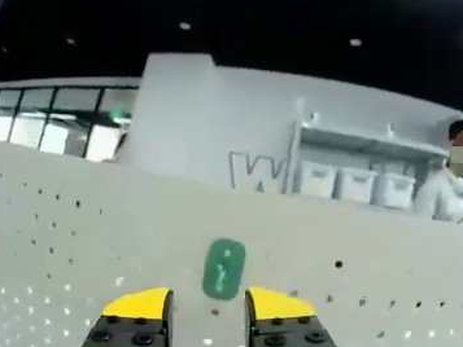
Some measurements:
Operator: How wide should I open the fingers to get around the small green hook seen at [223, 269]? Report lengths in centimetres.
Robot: Around 2.6 centimetres.
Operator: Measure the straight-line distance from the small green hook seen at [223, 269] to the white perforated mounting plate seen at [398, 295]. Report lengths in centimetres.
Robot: Around 13.3 centimetres.
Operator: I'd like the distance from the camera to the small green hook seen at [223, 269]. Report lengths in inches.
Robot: Around 7.0 inches.
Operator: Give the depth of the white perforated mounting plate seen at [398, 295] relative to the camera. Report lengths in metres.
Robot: Around 0.146 metres.
